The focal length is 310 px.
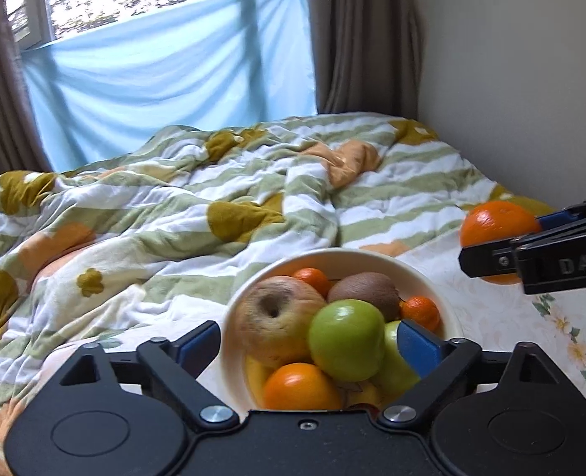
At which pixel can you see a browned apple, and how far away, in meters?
(279,317), 0.209 meters

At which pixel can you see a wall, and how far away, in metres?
[537, 88], 0.589 metres

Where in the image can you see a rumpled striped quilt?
[224,196]

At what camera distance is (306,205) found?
625mm

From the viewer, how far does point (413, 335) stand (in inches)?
4.77

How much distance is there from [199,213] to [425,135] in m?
0.78

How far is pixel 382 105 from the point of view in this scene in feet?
4.22

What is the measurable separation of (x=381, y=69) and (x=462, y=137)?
1.552 ft

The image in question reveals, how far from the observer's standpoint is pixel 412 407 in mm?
60

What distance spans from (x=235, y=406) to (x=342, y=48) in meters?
1.28

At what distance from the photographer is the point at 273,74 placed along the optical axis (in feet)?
4.15

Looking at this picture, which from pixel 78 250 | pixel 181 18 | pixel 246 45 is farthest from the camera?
pixel 246 45

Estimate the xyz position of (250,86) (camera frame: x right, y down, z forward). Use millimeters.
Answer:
(-196, -678, 1267)

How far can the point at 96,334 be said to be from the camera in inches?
19.59

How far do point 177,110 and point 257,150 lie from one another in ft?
1.90

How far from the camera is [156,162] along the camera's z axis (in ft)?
2.87

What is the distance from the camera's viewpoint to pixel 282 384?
173mm

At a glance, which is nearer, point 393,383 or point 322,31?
point 393,383

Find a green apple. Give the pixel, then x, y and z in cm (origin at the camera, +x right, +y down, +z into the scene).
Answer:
(345, 340), at (3.0, 5.9, 17.1)

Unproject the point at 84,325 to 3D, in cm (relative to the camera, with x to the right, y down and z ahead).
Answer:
(-42.6, 16.9, 50.9)

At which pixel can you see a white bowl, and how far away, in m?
(419, 283), 0.258 m

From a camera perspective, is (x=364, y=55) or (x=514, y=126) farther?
(x=364, y=55)

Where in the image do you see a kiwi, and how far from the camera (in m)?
(366, 290), 0.243 m
